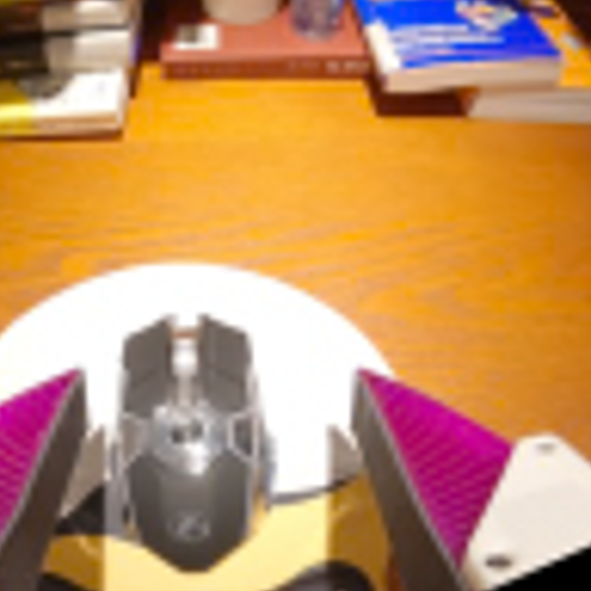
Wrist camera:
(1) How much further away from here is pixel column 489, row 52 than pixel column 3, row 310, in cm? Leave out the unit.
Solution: 7.2
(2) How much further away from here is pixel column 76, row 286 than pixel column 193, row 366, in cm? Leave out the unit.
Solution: 4.6
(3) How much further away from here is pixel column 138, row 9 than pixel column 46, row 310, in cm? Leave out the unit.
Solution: 7.4
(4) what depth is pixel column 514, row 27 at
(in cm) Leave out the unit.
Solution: 36.5
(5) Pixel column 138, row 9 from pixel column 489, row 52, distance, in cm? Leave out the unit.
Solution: 26.7
